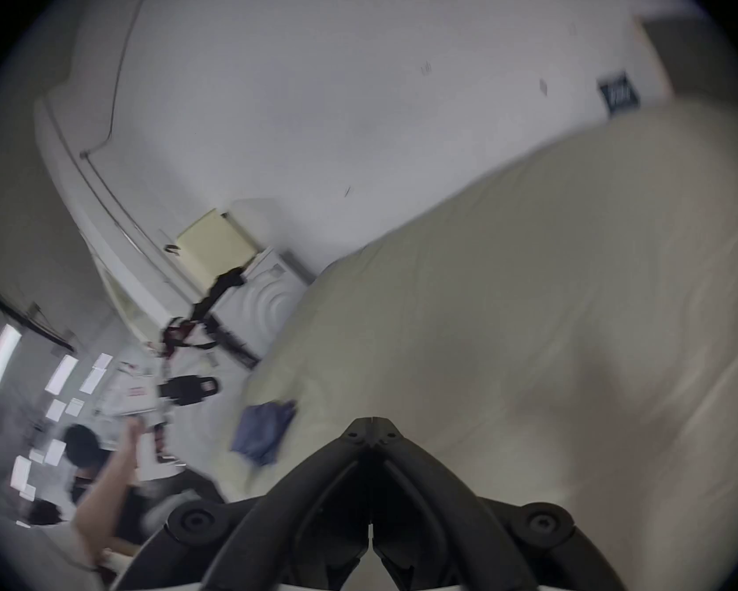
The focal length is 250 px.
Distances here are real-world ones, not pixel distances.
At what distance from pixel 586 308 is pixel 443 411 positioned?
0.245 metres

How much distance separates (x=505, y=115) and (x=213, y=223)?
1713mm

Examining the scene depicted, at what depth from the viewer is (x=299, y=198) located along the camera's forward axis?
125.4 cm

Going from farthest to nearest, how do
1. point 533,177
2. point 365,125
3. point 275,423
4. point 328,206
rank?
point 328,206
point 365,125
point 533,177
point 275,423

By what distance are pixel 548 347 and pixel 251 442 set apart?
2.162ft

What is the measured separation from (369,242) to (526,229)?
90.0 cm

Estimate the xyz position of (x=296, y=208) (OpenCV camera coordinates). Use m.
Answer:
(-0.403, -0.484, 1.306)

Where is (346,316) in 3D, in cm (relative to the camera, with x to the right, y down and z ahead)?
(-6.9, 6.4, 76.1)

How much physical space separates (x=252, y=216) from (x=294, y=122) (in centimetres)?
67.6

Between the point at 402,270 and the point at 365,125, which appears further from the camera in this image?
the point at 365,125

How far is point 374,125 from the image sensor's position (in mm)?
899

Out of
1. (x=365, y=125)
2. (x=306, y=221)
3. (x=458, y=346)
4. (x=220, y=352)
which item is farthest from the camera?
(x=306, y=221)

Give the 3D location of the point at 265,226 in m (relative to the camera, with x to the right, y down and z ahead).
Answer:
(-0.649, -0.439, 1.464)

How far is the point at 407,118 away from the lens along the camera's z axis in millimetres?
839

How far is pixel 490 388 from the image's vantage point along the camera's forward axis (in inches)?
11.20

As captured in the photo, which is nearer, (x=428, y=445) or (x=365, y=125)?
(x=428, y=445)

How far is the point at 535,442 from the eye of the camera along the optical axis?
0.195 metres

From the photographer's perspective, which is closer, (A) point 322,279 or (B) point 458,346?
(B) point 458,346

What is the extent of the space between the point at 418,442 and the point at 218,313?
1.170m

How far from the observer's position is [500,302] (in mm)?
382

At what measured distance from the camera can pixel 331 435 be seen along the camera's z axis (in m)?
0.401

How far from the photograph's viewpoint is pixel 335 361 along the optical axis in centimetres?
59.8

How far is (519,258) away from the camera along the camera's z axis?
421 mm
